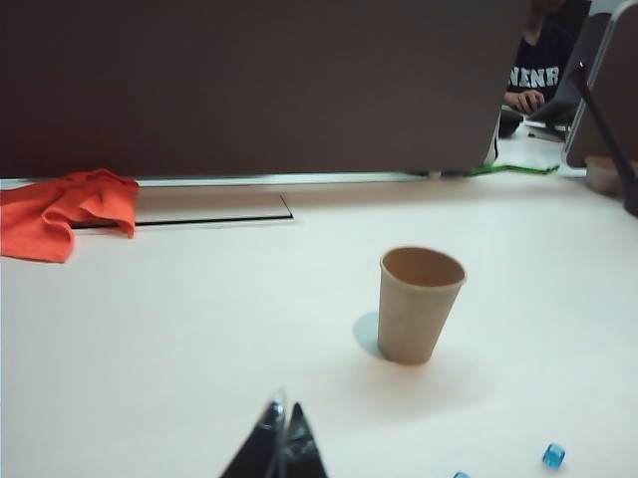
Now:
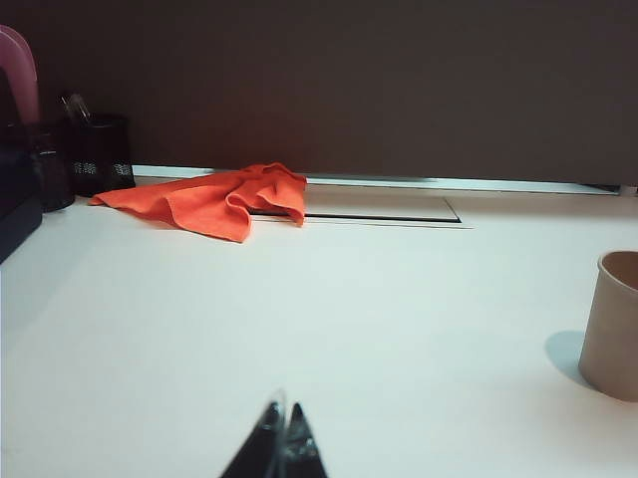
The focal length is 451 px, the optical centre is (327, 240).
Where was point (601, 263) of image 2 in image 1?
[382, 262]
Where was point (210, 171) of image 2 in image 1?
[25, 182]
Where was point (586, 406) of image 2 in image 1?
[381, 376]
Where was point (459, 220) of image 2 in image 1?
[291, 216]
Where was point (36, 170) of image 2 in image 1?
out of view
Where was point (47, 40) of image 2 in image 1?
out of view
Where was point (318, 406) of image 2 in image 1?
[147, 425]
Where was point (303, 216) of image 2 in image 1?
[134, 226]
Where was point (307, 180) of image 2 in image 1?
[139, 184]
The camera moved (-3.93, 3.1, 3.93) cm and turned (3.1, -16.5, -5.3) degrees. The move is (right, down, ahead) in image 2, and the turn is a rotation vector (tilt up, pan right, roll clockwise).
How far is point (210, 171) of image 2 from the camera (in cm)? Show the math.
Same point in image 1: (25, 182)
Lens distortion: small
Without the rotation = (25, 182) rotated by (-3.1, 16.5, 5.3) degrees = (192, 194)
Shift in y = 194 − 171 = 23 px
Pixels from centre = 194 − 240 = -46 px
Depth = (focal length × move down − pixels from centre × move ahead) / shift = (451 × 3.1 − (-46) × 3.93) / 23 = (1398.1 − (-180.78)) / 23 = 1578.88 / 23 = 68.6 cm
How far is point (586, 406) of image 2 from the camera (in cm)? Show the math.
Same point in image 1: (381, 376)
Lens distortion: small
Without the rotation = (381, 376) rotated by (-3.1, 16.5, 5.3) degrees = (508, 426)
Shift in x = 508 − 586 = -78 px
Pixels from centre = 508 − 327 = 181 px
Depth = (focal length × move right − pixels from centre × move ahead) / shift = (451 × (-3.93) − 181 × 3.93) / (-78) = (-1772.43 − 711.33) / (-78) = -2483.76 / (-78) = 31.8 cm
